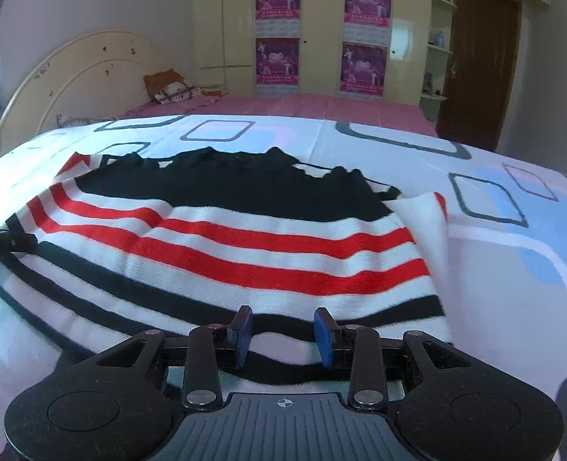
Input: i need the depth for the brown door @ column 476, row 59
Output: I'd say 208.9 cm.
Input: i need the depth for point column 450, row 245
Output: I'd say 23.0 cm.
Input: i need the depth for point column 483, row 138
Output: I'd say 258.9 cm.
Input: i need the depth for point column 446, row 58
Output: I'd say 216.9 cm.
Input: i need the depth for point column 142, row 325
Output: I'd say 15.2 cm.
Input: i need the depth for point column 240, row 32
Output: I'd say 211.7 cm.
